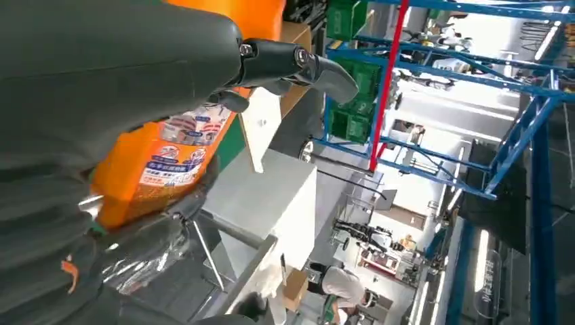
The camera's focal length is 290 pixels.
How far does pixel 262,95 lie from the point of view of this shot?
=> 71.4 centimeters
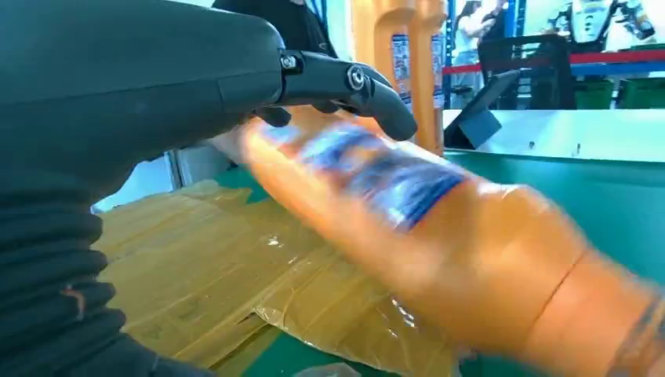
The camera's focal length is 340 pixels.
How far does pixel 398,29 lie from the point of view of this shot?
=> 40.3 centimeters
